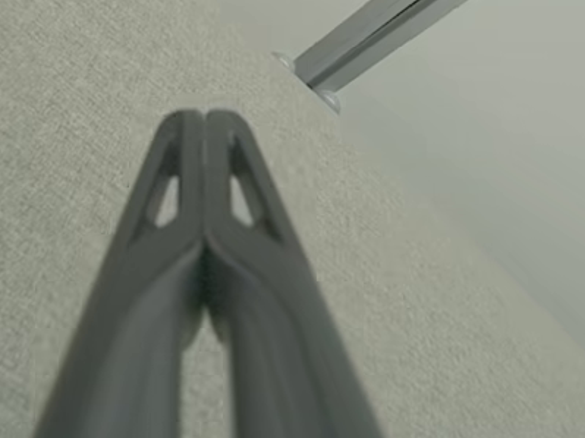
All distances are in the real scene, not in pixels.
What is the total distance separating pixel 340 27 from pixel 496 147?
222mm

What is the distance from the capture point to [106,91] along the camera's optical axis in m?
0.27

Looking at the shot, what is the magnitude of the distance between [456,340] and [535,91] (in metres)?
0.46

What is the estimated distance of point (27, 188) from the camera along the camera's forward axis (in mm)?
221

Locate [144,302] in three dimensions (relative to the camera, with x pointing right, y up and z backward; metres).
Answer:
(-0.014, -0.008, -0.072)

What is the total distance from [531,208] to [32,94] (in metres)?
0.70

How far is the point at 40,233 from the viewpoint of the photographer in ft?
0.71

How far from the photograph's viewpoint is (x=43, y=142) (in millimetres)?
234

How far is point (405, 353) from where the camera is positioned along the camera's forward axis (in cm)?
33.3

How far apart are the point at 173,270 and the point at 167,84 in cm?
24.5

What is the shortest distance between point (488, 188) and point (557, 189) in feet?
0.24

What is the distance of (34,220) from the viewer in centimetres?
21.7

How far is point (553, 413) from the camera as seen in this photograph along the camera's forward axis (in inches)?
16.64

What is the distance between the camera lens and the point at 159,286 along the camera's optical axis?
7.4 centimetres

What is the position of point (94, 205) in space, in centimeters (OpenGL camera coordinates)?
(-6.6, 0.5, -23.9)

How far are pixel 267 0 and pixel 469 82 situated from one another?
22.9 cm

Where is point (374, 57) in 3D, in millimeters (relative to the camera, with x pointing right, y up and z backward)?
(87, 170, -748)

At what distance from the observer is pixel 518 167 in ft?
2.68
